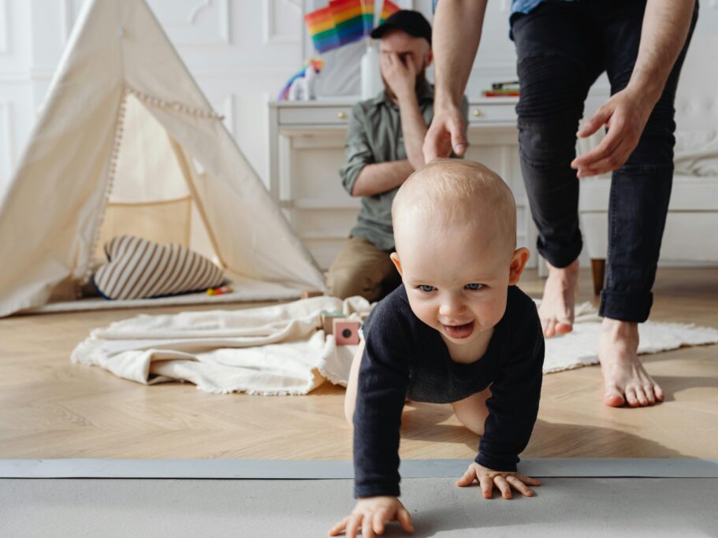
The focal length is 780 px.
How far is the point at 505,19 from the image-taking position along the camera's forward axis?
326 centimetres

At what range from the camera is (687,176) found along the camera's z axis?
2.40m

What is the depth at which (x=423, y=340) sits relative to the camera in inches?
31.0

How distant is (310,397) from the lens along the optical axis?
1208mm

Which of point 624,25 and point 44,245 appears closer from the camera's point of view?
point 624,25

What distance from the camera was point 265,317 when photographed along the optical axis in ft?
5.74

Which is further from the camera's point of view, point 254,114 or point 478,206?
point 254,114

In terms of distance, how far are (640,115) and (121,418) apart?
2.63ft

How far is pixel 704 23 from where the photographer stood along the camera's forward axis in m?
3.22

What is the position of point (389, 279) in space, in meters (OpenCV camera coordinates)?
(0.08, 0.03, 2.08)

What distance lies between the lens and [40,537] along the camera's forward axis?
686 millimetres

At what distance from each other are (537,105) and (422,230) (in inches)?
25.6

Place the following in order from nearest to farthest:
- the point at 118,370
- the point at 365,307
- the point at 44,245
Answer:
the point at 118,370
the point at 365,307
the point at 44,245

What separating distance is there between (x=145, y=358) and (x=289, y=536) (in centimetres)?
69

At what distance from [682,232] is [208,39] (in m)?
2.09

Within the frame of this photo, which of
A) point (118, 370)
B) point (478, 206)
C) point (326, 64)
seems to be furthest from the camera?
point (326, 64)

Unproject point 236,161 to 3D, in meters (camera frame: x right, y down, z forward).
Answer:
(-0.35, -0.31, 2.24)

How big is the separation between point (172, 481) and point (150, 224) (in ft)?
6.70

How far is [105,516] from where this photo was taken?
0.73 meters

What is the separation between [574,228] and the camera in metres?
1.37

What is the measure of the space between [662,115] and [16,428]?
102 centimetres

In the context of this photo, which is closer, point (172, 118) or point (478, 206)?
point (478, 206)

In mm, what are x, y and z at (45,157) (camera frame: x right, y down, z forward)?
(-823, -294, 2046)
